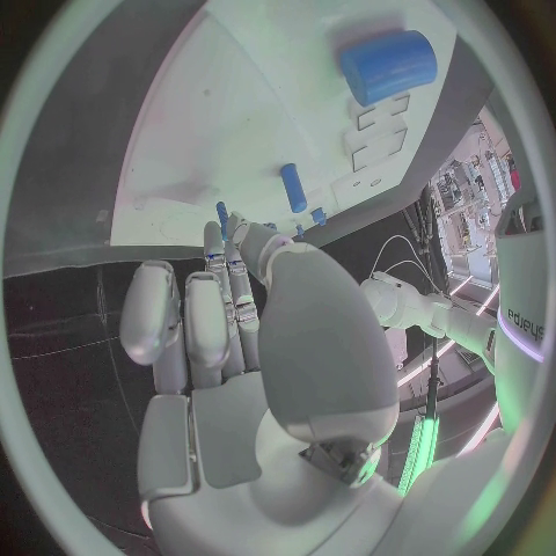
How far into the scene is the spot at (263, 182), counting from the camera (mm)? Number only.
171
Is it the spot at (244, 162) or the spot at (194, 234) that's farther from the camera?
spot at (194, 234)
Estimate how far from the lens the spot at (265, 182) is. (in mm) Number only.
172
Could you estimate how far the spot at (178, 151) is from the camera (mm)? Number only.
92
What distance separates the spot at (265, 155) from the spot at (265, 182) (mm)? Number only.
40
How much distance separates the camera from the spot at (327, 109) (mm)? Number only.
96
